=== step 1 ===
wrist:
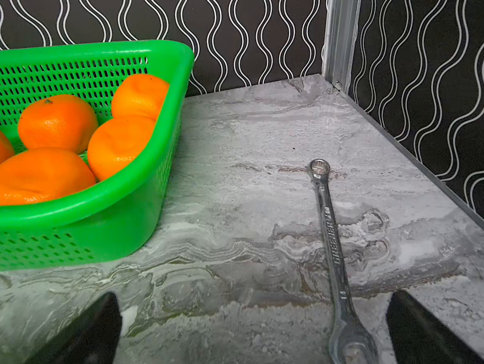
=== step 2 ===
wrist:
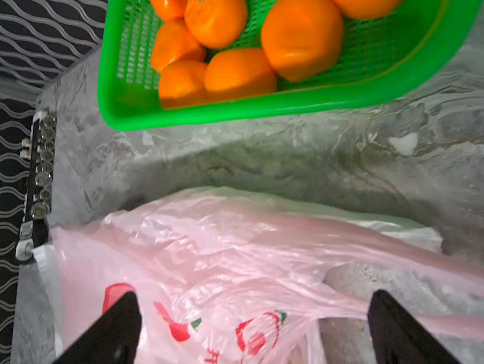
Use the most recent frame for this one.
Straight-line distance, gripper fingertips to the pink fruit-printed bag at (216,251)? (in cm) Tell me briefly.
My estimate: 13.1 cm.
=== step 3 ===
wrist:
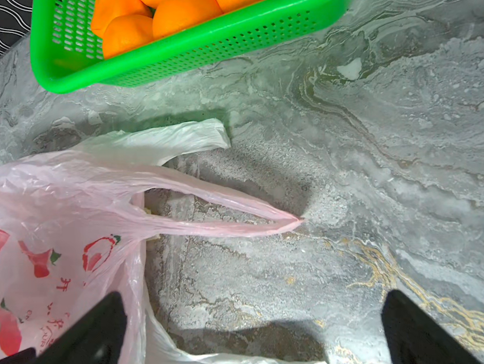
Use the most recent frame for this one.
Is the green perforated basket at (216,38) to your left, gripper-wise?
Yes
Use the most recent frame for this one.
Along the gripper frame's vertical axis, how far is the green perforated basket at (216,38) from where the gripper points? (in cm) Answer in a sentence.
You need 6.9 cm up.
